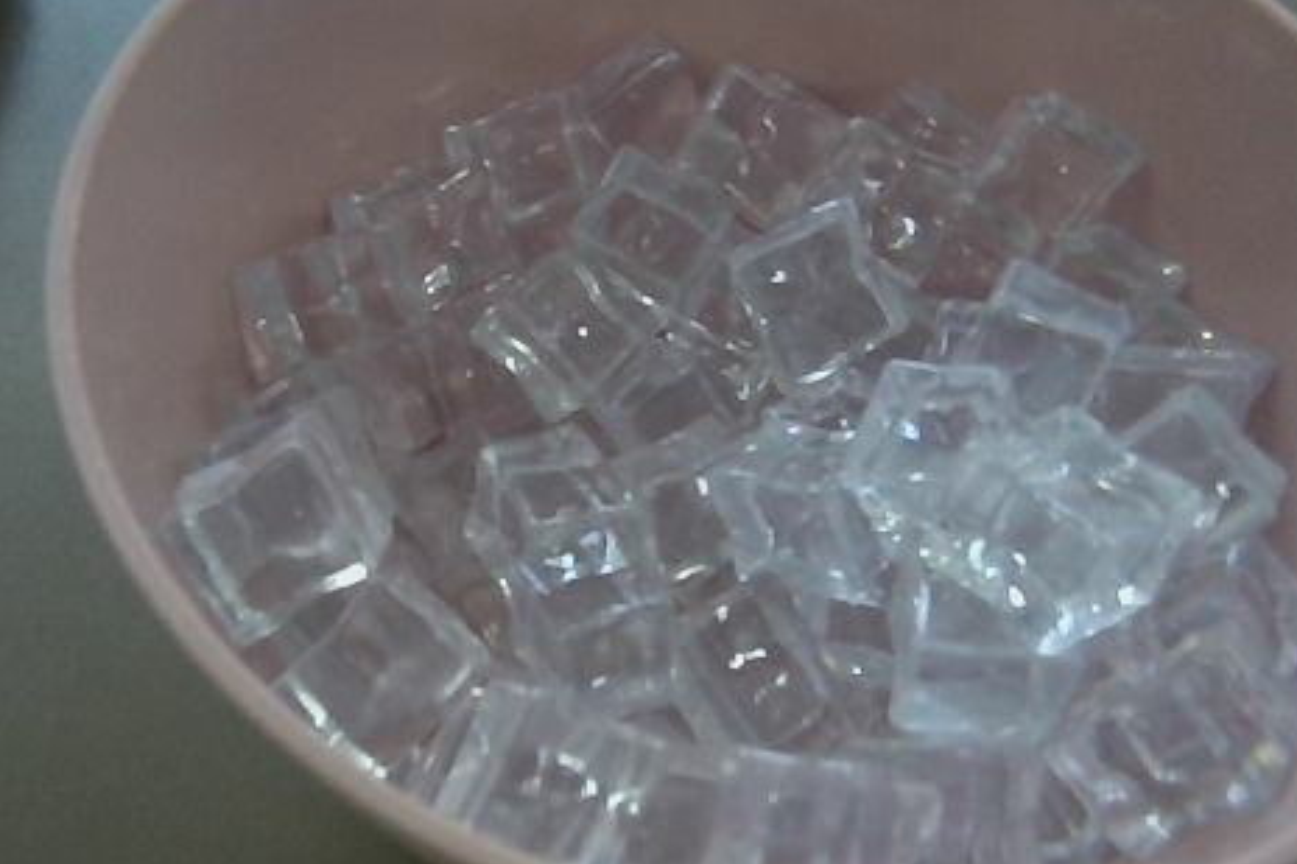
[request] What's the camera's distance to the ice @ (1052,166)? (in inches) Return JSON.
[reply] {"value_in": 9.3}
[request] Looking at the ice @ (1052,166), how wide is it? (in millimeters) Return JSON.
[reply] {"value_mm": 24}
